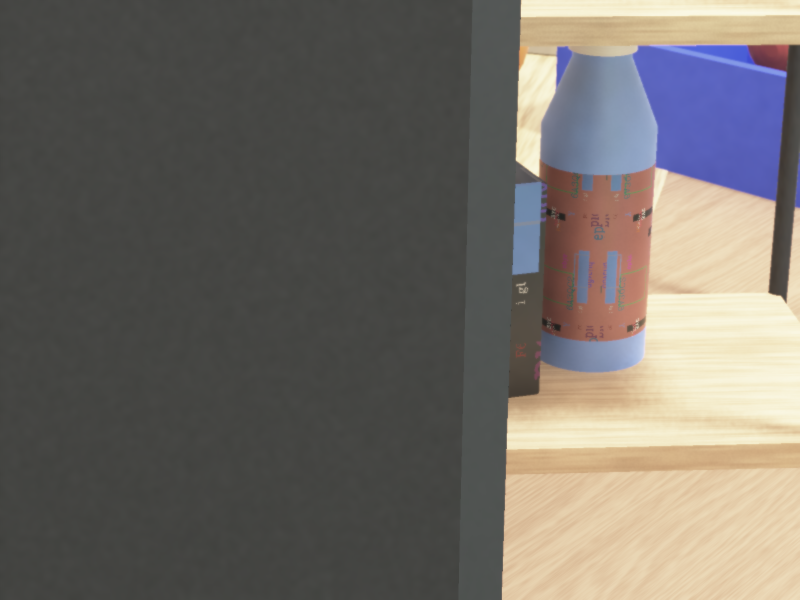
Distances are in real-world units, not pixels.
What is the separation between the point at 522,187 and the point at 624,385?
4.29 inches

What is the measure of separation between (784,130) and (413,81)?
1.760 ft

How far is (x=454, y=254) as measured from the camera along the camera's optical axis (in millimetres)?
451

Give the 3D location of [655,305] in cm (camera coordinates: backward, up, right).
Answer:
(-96.1, -0.3, 12.5)

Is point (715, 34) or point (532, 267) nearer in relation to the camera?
point (715, 34)

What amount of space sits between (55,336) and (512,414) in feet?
1.087

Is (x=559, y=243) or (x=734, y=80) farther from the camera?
(x=734, y=80)

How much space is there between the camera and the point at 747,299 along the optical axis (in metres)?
0.970

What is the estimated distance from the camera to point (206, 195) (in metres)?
0.492

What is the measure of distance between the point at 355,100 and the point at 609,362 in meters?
0.444

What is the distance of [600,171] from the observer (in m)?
0.848

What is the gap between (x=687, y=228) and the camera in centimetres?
110.7

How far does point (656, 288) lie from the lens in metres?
1.016

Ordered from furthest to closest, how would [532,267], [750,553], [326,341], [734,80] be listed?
1. [734,80]
2. [532,267]
3. [750,553]
4. [326,341]

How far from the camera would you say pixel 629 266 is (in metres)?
0.868

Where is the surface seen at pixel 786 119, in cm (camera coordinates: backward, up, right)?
(-94.4, 8.7, 18.6)

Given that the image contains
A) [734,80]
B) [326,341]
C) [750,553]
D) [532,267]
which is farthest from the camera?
[734,80]

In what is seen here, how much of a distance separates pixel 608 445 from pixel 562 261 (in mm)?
98

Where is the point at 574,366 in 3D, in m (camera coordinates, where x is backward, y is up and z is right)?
(-0.882, -0.030, 0.078)

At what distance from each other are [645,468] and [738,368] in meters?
0.099

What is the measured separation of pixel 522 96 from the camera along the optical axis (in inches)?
53.90

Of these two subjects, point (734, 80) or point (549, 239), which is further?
point (734, 80)

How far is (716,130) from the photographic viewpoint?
1172 millimetres
